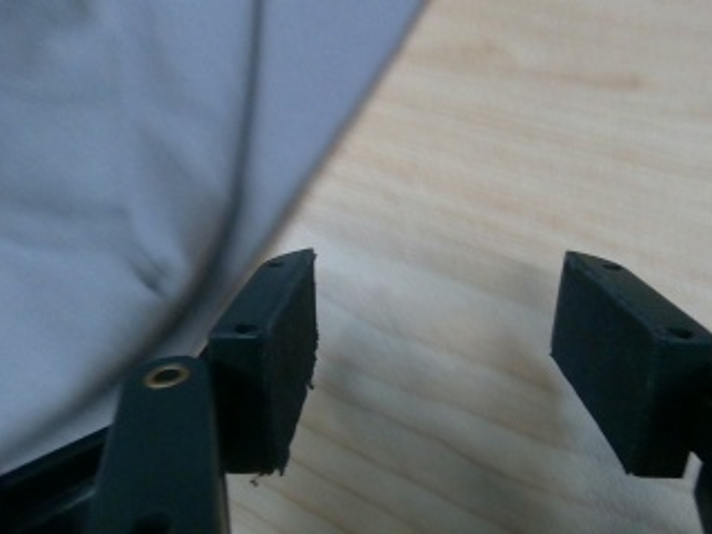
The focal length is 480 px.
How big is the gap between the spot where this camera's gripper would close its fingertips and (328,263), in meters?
0.031

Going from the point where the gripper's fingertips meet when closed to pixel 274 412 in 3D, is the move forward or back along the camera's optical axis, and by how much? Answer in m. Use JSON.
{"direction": "back", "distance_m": 0.041}

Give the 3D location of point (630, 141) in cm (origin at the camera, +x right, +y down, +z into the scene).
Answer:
(8.4, -3.9, 14.2)

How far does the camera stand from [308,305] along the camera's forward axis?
0.087 metres

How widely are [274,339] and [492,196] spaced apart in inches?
3.47

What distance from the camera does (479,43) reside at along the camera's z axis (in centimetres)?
16.9

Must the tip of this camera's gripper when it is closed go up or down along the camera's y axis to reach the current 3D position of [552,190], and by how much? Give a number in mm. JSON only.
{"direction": "up", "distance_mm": 31}

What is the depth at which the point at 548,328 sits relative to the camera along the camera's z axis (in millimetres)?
115

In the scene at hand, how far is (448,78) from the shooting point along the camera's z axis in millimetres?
161

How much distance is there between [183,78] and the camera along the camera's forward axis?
0.553 ft

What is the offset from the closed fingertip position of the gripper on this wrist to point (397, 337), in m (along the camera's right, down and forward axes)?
(-0.006, 0.008, 0.005)

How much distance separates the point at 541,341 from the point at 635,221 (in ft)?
0.153

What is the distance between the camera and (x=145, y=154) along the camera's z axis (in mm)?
154

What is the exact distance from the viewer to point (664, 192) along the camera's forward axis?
0.132 m

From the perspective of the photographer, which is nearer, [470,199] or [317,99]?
[470,199]

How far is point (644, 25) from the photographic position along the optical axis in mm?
169

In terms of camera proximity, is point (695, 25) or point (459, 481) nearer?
point (459, 481)

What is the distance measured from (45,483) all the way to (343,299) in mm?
73

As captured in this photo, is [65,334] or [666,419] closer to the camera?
[666,419]

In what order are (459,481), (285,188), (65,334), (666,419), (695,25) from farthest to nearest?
(695,25), (285,188), (65,334), (459,481), (666,419)

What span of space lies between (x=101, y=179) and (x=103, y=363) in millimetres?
68

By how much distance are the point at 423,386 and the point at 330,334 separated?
0.026 m

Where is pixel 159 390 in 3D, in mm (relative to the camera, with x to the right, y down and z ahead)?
(-25, 16, 63)

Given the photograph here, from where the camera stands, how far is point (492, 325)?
116mm

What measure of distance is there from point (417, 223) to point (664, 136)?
83 millimetres

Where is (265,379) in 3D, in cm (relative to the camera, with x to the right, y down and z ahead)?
(-1.2, 1.6, 6.9)

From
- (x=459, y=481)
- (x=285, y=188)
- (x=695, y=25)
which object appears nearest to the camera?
(x=459, y=481)
